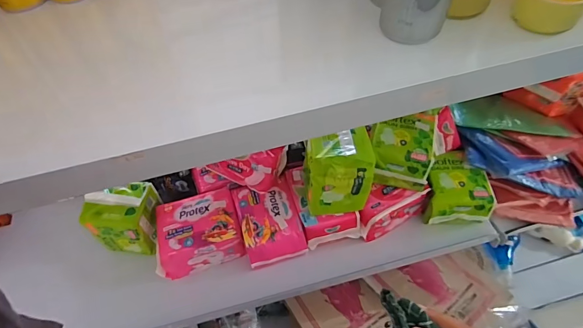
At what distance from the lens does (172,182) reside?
626 mm

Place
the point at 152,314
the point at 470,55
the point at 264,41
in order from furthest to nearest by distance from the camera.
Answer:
1. the point at 152,314
2. the point at 264,41
3. the point at 470,55

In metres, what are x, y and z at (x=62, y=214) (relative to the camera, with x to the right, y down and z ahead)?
(-0.472, 0.105, 0.709)

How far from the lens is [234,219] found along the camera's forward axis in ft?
1.851

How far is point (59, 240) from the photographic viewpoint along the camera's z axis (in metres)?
0.697

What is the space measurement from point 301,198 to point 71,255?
0.502 meters

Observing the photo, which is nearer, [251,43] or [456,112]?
[251,43]

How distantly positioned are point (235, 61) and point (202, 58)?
48 mm

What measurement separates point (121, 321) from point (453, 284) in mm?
760

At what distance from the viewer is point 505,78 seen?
0.378 metres

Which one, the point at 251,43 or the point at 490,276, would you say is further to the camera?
the point at 490,276

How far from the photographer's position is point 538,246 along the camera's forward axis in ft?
3.300

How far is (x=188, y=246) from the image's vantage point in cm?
53.8

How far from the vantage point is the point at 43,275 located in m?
0.667

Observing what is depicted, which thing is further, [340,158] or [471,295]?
[471,295]

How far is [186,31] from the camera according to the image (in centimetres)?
47.6

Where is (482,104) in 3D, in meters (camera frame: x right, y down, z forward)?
(0.349, -0.110, 0.666)

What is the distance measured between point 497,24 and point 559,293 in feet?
5.098

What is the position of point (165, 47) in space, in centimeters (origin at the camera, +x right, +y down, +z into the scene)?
(-17.2, -15.9, 47.0)

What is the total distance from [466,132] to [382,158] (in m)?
0.195

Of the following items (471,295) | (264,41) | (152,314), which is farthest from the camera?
(471,295)

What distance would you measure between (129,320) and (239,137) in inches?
19.60

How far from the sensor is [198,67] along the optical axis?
0.497 m
